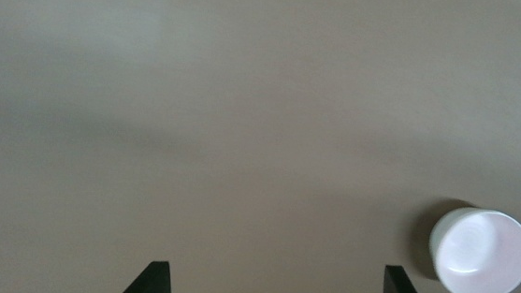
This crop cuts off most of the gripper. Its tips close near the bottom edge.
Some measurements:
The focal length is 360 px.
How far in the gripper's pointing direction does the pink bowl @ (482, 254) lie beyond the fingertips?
Approx. 30.0cm

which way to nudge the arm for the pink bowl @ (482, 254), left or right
Right

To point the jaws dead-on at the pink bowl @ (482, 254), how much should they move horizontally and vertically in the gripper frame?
Right by 24.8cm and down by 10.3cm

